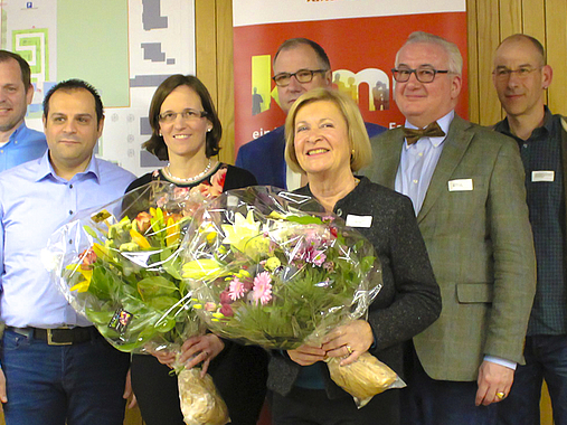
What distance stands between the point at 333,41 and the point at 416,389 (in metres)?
1.84

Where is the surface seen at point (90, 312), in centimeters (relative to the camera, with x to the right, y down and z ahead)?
(-49, 26, 155)

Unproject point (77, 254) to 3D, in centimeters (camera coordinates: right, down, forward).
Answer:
(-54, 11, 159)

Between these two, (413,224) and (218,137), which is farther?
(218,137)

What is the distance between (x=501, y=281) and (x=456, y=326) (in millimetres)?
211

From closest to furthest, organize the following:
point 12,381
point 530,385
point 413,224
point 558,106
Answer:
1. point 413,224
2. point 12,381
3. point 530,385
4. point 558,106

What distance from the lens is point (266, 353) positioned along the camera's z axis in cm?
201

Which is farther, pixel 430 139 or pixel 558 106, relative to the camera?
pixel 558 106

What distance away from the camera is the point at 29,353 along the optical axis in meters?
2.14

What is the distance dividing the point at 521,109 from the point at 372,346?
150 centimetres

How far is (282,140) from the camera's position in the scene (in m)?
2.97

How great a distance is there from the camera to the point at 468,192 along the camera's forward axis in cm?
213

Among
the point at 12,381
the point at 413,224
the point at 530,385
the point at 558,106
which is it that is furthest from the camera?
the point at 558,106

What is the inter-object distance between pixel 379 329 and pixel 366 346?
64 mm

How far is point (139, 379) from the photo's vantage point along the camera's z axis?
1919 millimetres

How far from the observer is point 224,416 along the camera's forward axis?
1.75m

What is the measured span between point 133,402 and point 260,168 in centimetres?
122

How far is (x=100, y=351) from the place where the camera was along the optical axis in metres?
2.18

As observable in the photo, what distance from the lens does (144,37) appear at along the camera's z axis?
3.40 m

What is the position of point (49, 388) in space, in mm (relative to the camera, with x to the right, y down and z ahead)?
(-829, 625, 2136)

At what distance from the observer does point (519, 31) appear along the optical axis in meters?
3.26

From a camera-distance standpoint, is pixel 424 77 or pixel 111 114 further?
pixel 111 114

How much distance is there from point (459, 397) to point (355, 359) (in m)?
0.76
